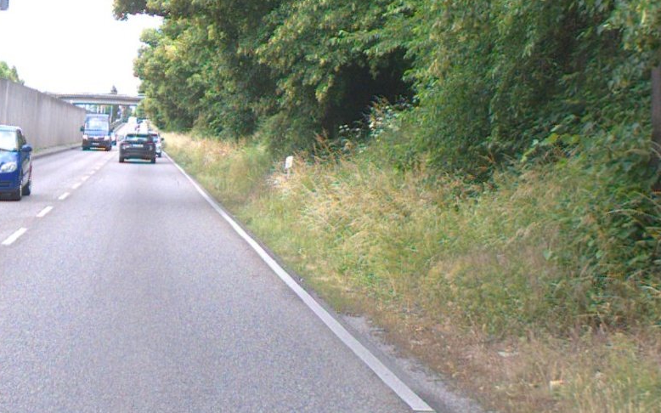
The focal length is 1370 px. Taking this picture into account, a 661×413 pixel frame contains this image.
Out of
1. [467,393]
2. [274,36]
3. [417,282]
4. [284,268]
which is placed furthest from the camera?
[274,36]

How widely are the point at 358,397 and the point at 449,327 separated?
133 inches

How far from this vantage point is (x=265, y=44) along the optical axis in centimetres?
2903

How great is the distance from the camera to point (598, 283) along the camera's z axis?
35.8ft

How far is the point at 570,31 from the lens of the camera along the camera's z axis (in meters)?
18.3

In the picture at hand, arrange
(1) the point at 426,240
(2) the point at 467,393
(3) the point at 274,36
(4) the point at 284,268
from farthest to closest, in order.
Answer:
(3) the point at 274,36, (4) the point at 284,268, (1) the point at 426,240, (2) the point at 467,393

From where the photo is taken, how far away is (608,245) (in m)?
10.9

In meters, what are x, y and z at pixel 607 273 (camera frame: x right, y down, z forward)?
(2.11, 0.48, 11.02)

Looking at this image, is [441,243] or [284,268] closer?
[441,243]

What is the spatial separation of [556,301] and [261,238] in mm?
10682

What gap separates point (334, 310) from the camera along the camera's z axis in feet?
40.7

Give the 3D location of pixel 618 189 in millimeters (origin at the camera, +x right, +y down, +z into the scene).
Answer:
(2170, -131, 10812)

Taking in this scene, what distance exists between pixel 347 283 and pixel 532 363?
609 cm

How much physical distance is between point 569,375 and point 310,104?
20821 millimetres

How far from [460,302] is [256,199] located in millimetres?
19950

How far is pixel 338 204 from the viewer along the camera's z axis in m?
19.7

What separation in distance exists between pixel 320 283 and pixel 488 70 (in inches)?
161

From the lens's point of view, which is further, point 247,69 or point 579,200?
point 247,69

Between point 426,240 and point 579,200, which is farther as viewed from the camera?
point 426,240

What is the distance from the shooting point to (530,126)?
18356 mm

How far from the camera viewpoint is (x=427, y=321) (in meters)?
11.8

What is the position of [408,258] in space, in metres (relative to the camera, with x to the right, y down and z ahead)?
(0.79, 0.51, 14.46)

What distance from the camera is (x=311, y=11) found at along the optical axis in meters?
28.2
